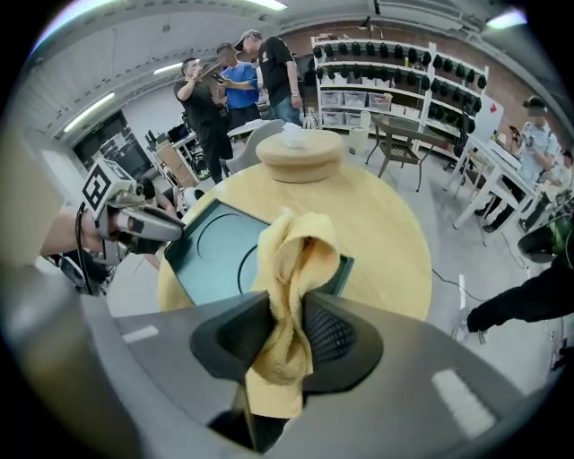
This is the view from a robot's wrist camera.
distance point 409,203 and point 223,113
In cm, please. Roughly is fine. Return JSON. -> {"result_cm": 242}
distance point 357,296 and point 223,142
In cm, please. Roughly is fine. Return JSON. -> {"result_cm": 199}
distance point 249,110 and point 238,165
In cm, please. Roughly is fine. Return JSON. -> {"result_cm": 116}
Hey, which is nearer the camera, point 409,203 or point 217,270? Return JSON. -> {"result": "point 217,270"}
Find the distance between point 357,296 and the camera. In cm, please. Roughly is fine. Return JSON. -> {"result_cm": 17}
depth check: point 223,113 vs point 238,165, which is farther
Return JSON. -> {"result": "point 223,113"}
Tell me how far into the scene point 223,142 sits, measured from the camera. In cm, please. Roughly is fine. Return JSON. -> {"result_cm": 148}
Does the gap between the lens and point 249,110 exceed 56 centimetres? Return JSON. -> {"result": true}
